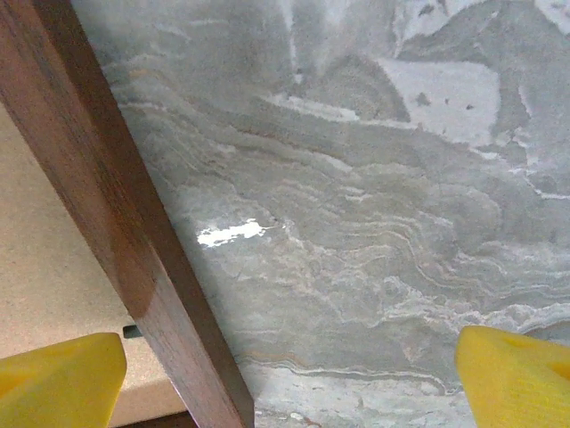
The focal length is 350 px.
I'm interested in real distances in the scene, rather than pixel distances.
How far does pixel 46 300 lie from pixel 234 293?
2.18 inches

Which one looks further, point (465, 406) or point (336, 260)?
point (465, 406)

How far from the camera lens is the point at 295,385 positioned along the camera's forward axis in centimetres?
13.2

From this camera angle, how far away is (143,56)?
79 mm

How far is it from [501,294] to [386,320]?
40 mm

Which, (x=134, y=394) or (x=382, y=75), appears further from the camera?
(x=134, y=394)

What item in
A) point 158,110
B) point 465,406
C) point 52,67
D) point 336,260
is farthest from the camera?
point 465,406

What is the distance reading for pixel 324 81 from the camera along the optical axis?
0.084 meters

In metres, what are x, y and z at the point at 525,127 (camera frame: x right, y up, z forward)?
(0.064, 0.024, 0.093)

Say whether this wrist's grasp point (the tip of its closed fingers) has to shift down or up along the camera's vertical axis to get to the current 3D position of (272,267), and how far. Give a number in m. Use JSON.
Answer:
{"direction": "up", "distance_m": 0.019}

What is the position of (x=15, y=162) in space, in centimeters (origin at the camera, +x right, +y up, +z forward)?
(-6.7, 1.3, 8.5)

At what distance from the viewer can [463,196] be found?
0.331ft

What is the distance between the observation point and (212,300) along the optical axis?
0.111 meters

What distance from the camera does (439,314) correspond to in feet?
0.396

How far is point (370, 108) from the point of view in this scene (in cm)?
8.8

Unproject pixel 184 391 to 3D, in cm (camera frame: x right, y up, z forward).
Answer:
(-3.1, -5.4, 10.6)

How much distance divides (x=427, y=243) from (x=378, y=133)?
0.040 metres

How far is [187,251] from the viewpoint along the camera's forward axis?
103 mm

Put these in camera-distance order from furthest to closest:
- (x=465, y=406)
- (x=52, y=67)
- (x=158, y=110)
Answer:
(x=465, y=406)
(x=158, y=110)
(x=52, y=67)

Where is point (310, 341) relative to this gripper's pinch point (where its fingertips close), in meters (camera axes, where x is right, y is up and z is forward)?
(0.007, -0.009, 0.029)

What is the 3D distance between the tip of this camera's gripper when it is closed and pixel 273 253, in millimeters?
27

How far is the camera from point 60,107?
2.59 inches

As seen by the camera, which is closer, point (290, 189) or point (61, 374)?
point (61, 374)

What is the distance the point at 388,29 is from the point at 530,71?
39mm

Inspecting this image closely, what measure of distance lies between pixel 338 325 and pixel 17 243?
0.100m

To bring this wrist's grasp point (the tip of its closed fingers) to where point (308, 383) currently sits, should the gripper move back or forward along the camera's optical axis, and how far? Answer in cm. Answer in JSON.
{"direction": "forward", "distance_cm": 3.9}

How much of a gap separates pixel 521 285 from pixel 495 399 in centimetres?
5.4
